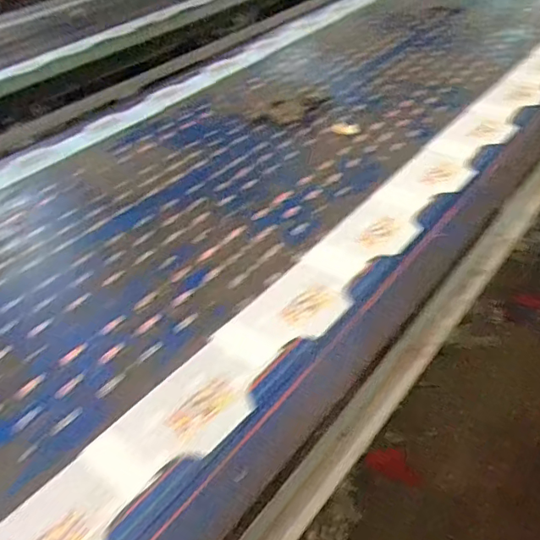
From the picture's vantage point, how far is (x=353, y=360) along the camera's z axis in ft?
2.42

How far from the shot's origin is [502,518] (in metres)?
1.47

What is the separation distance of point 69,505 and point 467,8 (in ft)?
7.42

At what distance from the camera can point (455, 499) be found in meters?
1.51

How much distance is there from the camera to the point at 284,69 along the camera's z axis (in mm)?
1779

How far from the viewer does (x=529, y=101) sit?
1327mm

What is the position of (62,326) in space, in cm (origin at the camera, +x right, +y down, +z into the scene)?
(-36.0, 9.7, 87.0)

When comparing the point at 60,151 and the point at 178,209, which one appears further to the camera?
the point at 60,151

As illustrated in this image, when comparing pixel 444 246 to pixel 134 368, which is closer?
pixel 134 368

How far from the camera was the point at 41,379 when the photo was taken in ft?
2.54

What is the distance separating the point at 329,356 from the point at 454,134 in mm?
752

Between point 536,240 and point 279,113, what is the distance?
126.1 centimetres

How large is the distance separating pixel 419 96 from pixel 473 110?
0.20 meters

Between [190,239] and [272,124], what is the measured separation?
54.5cm

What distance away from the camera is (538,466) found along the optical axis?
5.108 ft

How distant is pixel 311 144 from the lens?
130.6cm

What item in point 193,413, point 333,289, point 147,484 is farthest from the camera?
point 333,289

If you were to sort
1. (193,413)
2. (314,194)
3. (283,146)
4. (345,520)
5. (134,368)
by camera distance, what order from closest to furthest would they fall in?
1. (193,413)
2. (134,368)
3. (314,194)
4. (283,146)
5. (345,520)

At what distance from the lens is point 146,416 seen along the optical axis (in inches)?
27.59

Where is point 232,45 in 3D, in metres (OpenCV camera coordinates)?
(-0.153, -0.911, 2.036)

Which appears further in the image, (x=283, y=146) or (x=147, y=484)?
(x=283, y=146)

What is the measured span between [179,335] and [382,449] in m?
1.04

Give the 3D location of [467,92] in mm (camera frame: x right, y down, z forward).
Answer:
(570, -511, 1449)
